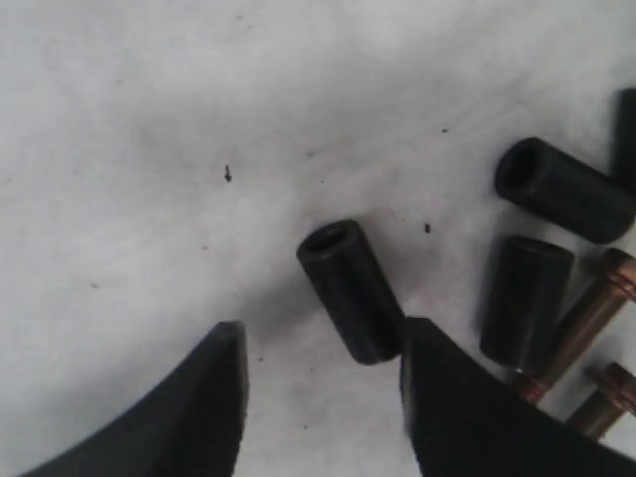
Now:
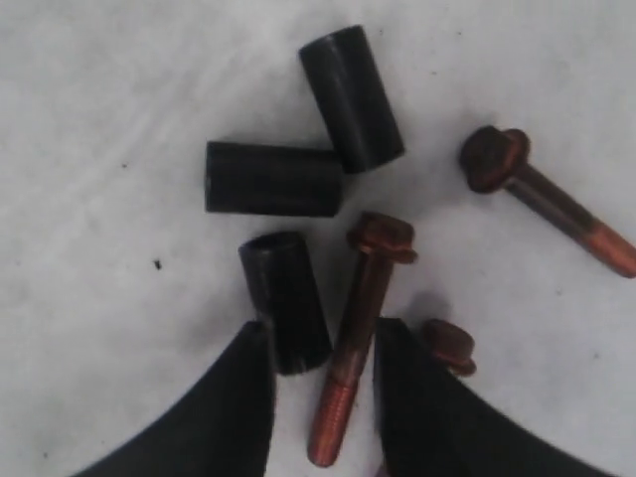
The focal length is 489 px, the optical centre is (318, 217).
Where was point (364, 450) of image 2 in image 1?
hidden
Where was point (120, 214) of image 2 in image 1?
[420, 170]
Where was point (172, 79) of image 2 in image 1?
[512, 70]
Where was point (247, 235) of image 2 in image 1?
[504, 230]
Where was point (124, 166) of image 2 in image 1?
[444, 131]
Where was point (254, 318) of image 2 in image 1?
[475, 306]
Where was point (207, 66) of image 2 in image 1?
[543, 69]
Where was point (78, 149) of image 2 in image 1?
[416, 100]
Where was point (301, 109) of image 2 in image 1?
[594, 138]
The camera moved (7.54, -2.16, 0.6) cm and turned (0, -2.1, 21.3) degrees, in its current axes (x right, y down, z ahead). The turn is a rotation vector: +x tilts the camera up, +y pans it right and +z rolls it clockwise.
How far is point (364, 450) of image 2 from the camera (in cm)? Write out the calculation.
Match in image 1: hidden, so can't triangulate
Depth ~ 15.1 cm
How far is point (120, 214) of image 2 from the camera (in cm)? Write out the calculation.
Match in image 1: (420, 170)
Lens distortion: small
With the camera's turn undone = (420, 170) rotated by (0, 2.1, -21.3) degrees = (414, 132)
Parallax in x = 414 - 120 = 294 px
Pixels from centre = 414 - 318 = 96 px
Depth = (focal length * move right - pixels from centre * move ahead) / parallax = (489 * 7.54 - 96 * 0.6) / 294 = (3687.06 - 57.6) / 294 = 3629.46 / 294 = 12.3 cm
